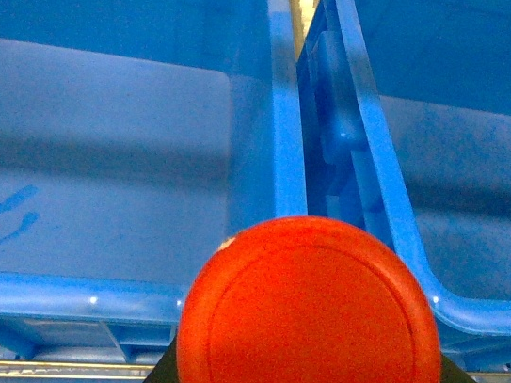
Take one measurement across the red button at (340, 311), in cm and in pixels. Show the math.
Physical size: about 4.1 cm
Edge pixels: (183, 311), (429, 311)
Apparent size = 429 - 183 = 246 px
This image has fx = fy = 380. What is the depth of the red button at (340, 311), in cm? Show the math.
Depth = focal length * physical size / apparent size = 380 * 4.1 / 246 = 6.3 cm
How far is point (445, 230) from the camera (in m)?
0.387
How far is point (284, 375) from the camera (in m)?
0.061
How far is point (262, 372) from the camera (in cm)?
6.1
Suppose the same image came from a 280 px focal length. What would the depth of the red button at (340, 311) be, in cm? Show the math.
Depth = focal length * physical size / apparent size = 280 * 4.1 / 246 = 4.7 cm
